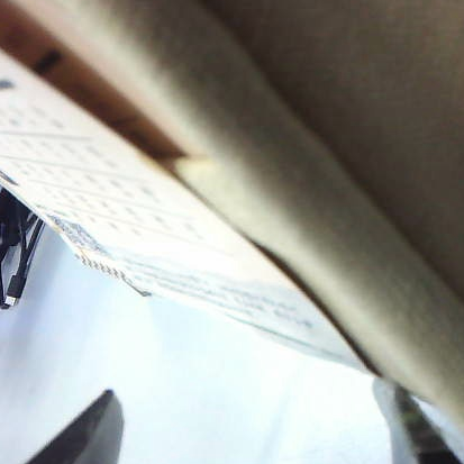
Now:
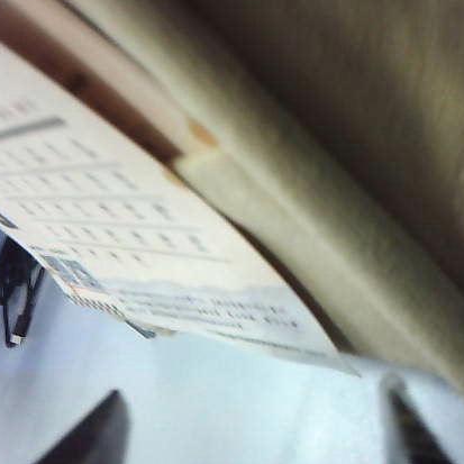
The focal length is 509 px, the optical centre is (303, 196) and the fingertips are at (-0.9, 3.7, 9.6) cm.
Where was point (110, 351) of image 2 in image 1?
[111, 315]
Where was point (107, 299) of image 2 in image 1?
[114, 265]
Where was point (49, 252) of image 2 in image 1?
[53, 212]
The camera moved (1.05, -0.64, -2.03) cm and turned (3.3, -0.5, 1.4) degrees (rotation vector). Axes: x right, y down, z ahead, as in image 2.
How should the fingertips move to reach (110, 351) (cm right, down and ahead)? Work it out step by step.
In image 1: (111, 315)
Lens distortion: small
Corrected for the turn = (111, 315) rotated by (-3.3, 0.5, -1.4) degrees = (116, 351)
Shift in x = 116 - 110 = 6 px, too small to triangulate
Depth by eye ~ 28.0 cm
Right of the camera = (x - centre x) * depth / focal length = (110 - 303) * 28.0 / 509 = -10.6 cm
Down from the camera = (y - centre y) * depth / focal length = (351 - 196) * 28.0 / 509 = 8.5 cm
Offset = (right, down, depth) - fingertips = (-10.6, 8.5, 28.0) - (-0.9, 3.7, 9.6) = (-9.7, 4.8, 18.4) cm
Is that point where the fingertips would close? no
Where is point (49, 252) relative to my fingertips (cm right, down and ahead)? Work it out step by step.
In image 1: (53, 212)
Lens distortion: small
Corrected for the turn = (53, 212) rotated by (-3.3, 0.5, -1.4) degrees = (58, 247)
Shift in x = 58 - 49 = 9 px, too small to triangulate
Depth by eye ~ 16.2 cm
Right of the camera = (x - centre x) * depth / focal length = (49 - 303) * 16.2 / 509 = -8.1 cm
Down from the camera = (y - centre y) * depth / focal length = (252 - 196) * 16.2 / 509 = 1.8 cm
Offset = (right, down, depth) - fingertips = (-8.1, 1.8, 16.2) - (-0.9, 3.7, 9.6) = (-7.2, -1.9, 6.6) cm
Is that point where the fingertips would close? no
